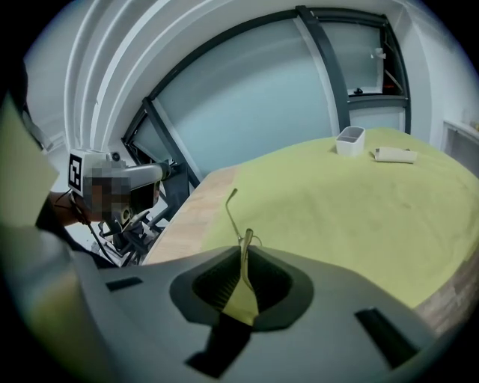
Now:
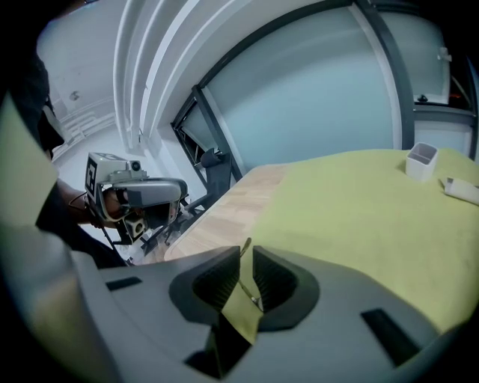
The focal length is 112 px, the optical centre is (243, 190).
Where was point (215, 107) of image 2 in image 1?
[166, 118]
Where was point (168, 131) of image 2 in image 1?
[119, 147]
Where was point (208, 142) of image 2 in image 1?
[162, 154]
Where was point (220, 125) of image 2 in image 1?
[172, 136]
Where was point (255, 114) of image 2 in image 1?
[205, 123]
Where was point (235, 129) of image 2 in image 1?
[187, 138]
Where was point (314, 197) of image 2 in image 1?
[260, 187]
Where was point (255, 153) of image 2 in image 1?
[210, 160]
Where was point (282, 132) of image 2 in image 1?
[232, 137]
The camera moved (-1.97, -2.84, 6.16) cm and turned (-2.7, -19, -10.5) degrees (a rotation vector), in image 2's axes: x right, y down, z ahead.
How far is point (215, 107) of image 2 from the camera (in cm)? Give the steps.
Same point in image 1: (166, 118)
Lens distortion: too large to triangulate
Depth by eye ≈ 107.0 cm
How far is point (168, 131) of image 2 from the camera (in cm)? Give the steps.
Same point in image 1: (119, 147)
Lens distortion: too large to triangulate
Depth by eye ≈ 150.9 cm
